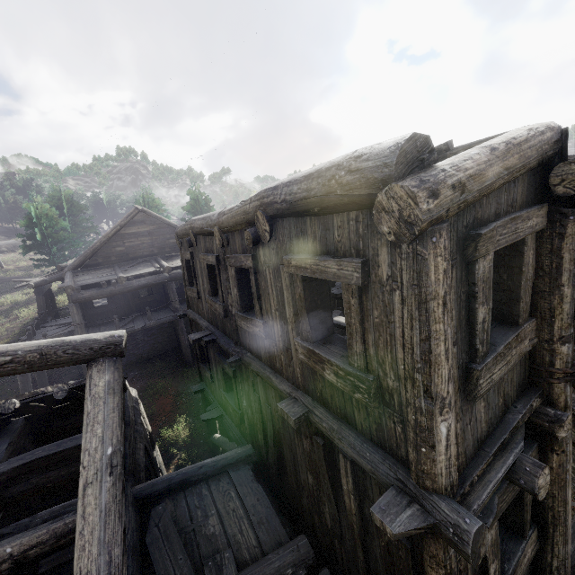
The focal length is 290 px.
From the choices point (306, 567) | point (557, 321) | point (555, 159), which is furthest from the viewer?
point (306, 567)

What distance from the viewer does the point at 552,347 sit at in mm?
3275

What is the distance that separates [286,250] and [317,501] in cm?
391

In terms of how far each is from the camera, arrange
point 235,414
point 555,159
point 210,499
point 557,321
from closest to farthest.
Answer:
point 555,159
point 557,321
point 210,499
point 235,414

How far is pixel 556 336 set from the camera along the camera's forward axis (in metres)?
3.24

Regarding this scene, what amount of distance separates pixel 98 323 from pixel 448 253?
18.4m

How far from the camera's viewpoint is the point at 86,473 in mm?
3400

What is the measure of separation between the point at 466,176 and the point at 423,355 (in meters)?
1.42

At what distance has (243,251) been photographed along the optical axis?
16.6 feet

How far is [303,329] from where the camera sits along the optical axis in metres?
3.68

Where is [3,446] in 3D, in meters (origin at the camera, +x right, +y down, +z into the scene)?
(-6.46, 3.62, 6.53)

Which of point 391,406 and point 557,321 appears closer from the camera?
point 391,406

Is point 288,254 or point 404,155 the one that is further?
point 288,254

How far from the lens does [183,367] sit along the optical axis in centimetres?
1659

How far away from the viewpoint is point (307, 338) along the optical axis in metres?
3.67

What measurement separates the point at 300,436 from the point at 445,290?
3.40 meters

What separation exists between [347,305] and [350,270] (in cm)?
39

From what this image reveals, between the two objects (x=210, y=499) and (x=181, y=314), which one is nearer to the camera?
(x=210, y=499)

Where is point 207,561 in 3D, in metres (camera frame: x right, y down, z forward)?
(-1.09, 3.76, 3.95)

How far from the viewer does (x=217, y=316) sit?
7406 mm

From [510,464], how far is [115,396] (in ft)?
15.7

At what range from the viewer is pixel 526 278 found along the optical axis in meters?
2.96

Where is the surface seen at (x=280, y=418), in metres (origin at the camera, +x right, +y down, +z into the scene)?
(-0.12, 2.26, 4.98)
